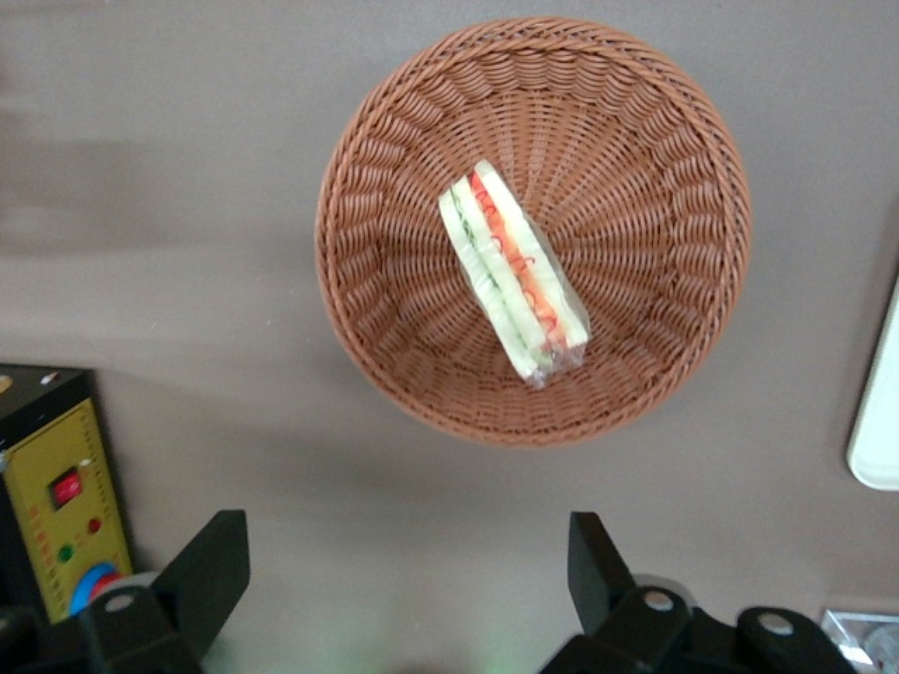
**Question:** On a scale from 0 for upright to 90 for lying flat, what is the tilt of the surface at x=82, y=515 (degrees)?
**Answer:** 0

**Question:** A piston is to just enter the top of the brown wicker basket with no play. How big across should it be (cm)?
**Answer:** 27.2

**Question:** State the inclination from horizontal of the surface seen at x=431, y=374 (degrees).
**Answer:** 60

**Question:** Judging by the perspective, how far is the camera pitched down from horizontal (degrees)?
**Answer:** 69

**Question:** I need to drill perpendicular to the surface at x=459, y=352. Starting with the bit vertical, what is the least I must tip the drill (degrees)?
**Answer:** 4

